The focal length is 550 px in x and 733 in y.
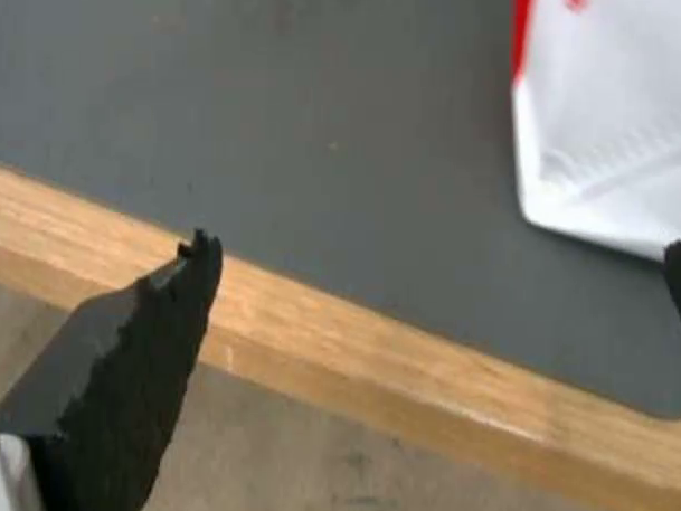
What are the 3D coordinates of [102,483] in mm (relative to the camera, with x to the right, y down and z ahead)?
(-34, 25, 83)

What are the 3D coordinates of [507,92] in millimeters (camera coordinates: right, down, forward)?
(86, -63, 275)

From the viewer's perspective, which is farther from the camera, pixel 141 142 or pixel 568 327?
pixel 141 142

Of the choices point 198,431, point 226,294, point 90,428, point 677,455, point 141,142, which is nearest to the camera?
point 90,428

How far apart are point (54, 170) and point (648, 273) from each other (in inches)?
10.03

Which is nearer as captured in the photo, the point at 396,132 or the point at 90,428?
the point at 90,428

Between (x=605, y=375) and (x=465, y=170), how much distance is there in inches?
3.64

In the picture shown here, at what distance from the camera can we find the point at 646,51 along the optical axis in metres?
0.169

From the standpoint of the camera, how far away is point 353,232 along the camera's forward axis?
0.743 ft

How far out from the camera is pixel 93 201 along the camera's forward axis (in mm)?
240

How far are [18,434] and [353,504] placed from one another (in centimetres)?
89.0

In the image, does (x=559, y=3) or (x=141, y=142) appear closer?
(x=559, y=3)

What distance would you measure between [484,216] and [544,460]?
0.268ft

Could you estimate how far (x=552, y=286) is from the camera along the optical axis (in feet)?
0.685

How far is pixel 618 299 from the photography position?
0.205m

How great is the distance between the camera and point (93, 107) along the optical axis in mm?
274

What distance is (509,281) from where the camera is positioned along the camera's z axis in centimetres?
21.1

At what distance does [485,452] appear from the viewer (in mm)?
190

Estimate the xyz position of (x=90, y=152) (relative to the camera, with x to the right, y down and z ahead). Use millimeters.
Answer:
(-111, -34, 256)

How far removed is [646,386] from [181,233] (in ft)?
0.606

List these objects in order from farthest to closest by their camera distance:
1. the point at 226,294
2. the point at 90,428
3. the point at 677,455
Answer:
the point at 226,294
the point at 677,455
the point at 90,428

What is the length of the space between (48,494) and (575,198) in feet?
0.628

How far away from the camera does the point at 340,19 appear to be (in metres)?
0.313
